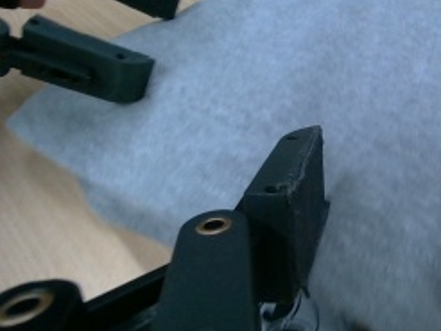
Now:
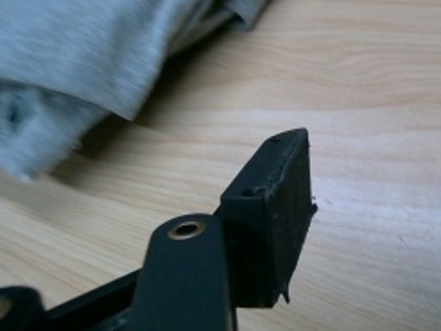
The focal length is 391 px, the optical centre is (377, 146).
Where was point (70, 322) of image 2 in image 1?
on the gripper
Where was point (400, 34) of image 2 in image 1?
out of view
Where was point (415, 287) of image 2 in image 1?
out of view
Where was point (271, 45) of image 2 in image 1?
out of view
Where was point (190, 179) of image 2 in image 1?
out of view
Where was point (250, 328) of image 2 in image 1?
out of view
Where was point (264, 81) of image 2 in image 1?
out of view
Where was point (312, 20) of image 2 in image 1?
out of view
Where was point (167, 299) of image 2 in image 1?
on the gripper
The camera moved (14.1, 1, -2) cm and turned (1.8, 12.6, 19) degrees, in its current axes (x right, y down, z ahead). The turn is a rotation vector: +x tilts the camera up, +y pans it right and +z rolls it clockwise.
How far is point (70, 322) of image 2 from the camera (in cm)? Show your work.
Match in image 1: it moves with the camera, so can't triangulate
Estimated depth ~ 6.1 cm
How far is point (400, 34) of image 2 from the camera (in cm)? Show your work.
Match in image 1: out of view, so can't triangulate
Estimated depth ~ 21.4 cm
